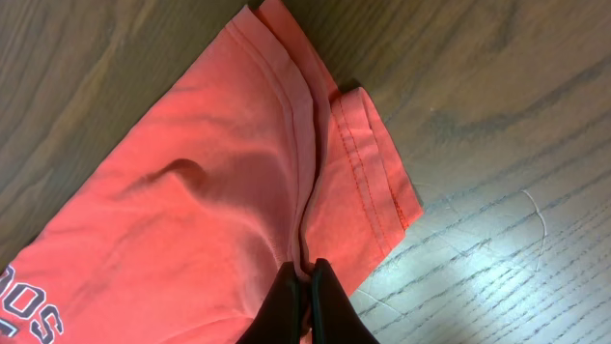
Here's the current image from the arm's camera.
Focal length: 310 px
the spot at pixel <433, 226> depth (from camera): 19.4 centimeters.
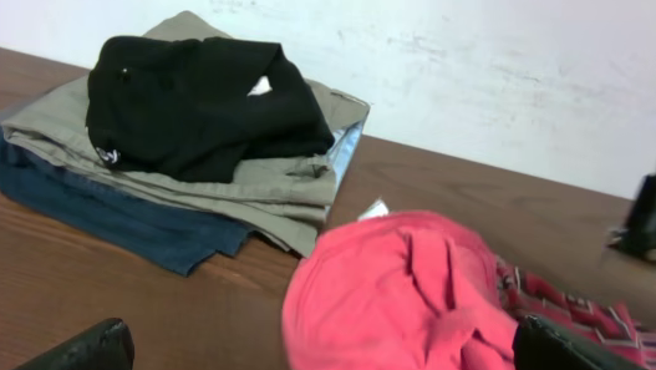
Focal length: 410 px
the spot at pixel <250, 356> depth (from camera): 26.3 centimeters.
